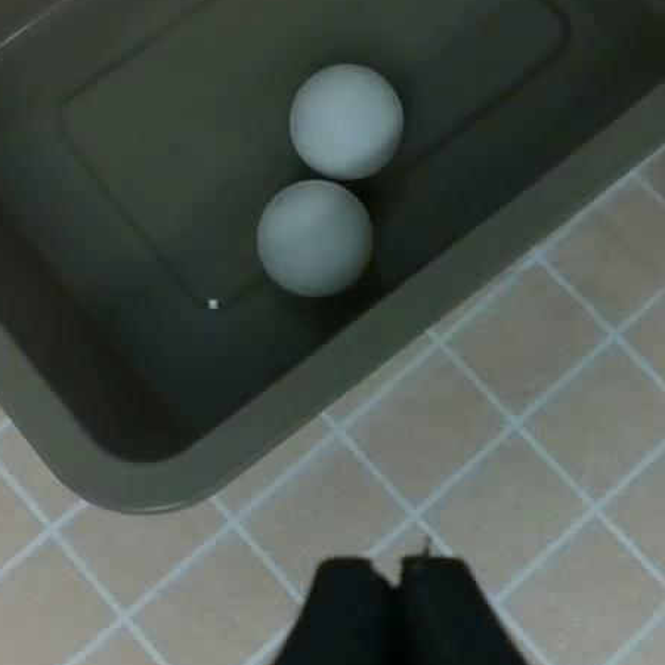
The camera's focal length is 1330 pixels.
Operator: the white table tennis ball located at (348, 111), width
Tell me briefly.
Robot: My estimate is 3.8 cm.
Operator: Depth reading at the white table tennis ball located at (348, 111)? Tell me briefly.
Robot: 44.1 cm.
